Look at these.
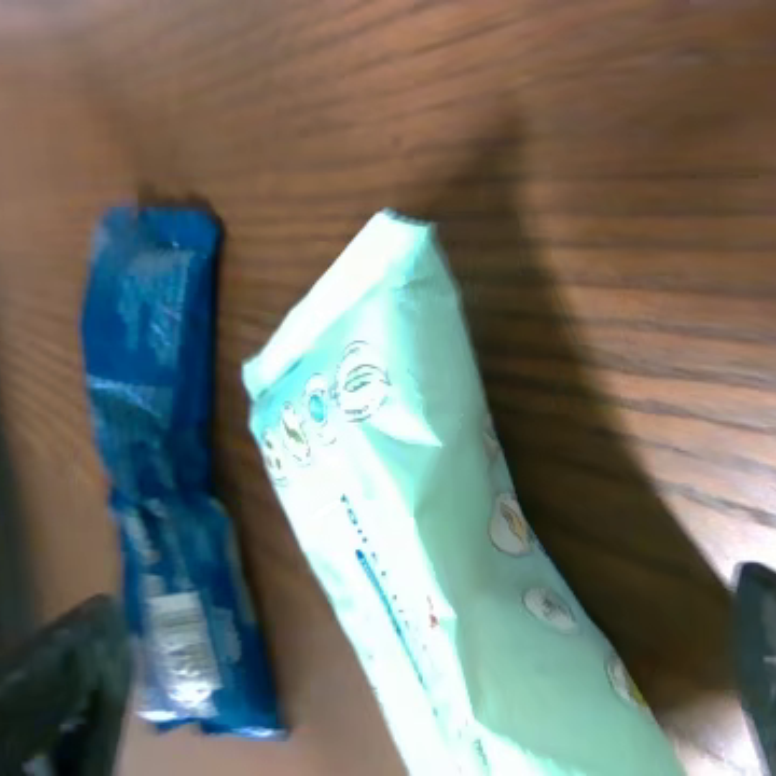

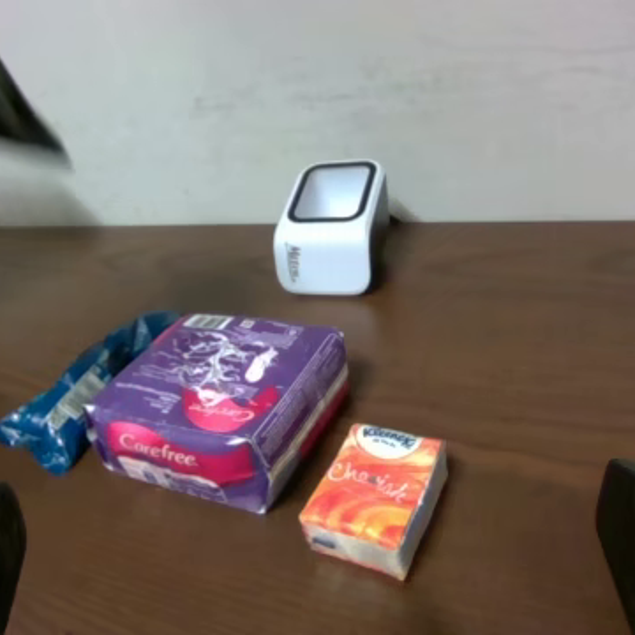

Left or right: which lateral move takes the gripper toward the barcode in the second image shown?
left

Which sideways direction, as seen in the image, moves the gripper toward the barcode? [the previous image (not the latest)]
left

